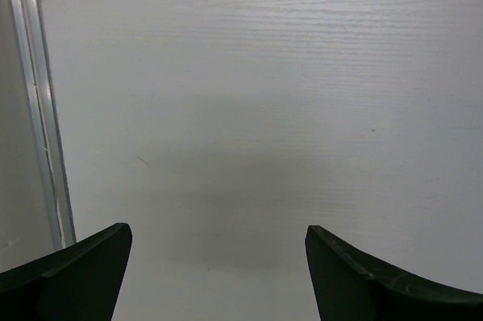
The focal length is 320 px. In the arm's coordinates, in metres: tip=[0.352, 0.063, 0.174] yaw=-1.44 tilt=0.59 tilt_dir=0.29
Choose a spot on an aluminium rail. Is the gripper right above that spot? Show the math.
Aluminium rail: pixel (44, 129)
Going straight down, the gripper lands at: (242, 162)
Error right in the picture ≈ -0.206 m
Error up in the picture ≈ 0.030 m
Picture right, in the arm's axes = (cos(yaw), sin(yaw)) = (cos(-1.44), sin(-1.44)) = (0.130, -0.991)
Picture up, in the arm's axes = (-sin(yaw), cos(yaw)) = (0.991, 0.130)
Move = error right · picture right + error up · picture up = -0.206 · (0.130, -0.991) + 0.030 · (0.991, 0.130) = (0.003, 0.208) m
Goal = tip + move = (0.352, 0.063) + (0.003, 0.208) = (0.355, 0.271) m
Distance to move = √(0.003² + 0.208²) = 0.208 m
Lined up (within 0.02 m)? 0.208 ≥ 0.02, so no
